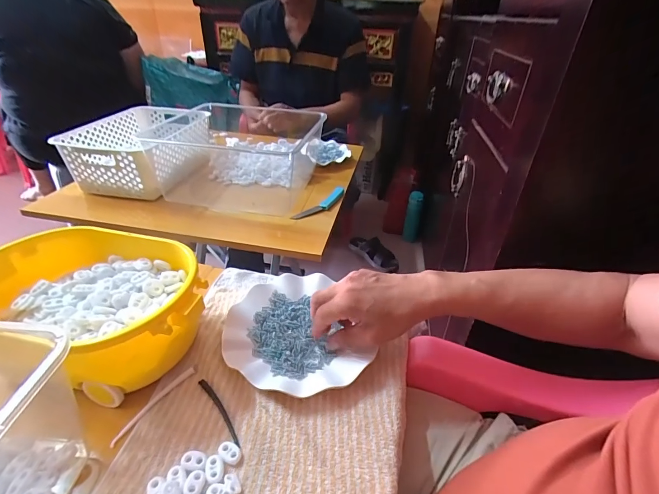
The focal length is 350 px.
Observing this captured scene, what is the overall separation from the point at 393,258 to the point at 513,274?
938 mm

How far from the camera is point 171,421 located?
340 mm

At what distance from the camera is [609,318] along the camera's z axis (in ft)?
1.182

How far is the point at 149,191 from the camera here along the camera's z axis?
70.1 centimetres

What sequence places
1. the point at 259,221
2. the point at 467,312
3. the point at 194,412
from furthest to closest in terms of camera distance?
the point at 259,221 → the point at 467,312 → the point at 194,412

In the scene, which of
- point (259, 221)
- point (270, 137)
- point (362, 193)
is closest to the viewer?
point (259, 221)

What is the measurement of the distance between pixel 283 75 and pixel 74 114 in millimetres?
805

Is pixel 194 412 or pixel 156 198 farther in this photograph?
pixel 156 198

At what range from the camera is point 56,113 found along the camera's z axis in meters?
1.274

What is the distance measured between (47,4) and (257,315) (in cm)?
139.7

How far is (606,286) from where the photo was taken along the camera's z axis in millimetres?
363

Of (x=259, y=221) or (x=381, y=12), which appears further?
(x=381, y=12)

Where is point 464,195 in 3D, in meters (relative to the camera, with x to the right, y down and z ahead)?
(0.293, -0.112, 0.754)

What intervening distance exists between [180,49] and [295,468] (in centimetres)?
278.4

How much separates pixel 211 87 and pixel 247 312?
113.0 centimetres

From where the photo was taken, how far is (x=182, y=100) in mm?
1307

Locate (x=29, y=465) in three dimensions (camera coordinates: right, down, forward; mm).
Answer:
(-248, 181, 287)

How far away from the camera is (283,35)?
1184 millimetres

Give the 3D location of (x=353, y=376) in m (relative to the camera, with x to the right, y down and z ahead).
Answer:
(0.025, 0.138, 0.369)

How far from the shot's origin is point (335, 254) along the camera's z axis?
4.557ft

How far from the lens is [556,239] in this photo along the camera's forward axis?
55.3cm

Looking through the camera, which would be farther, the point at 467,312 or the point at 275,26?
the point at 275,26

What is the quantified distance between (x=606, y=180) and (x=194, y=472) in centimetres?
59.9
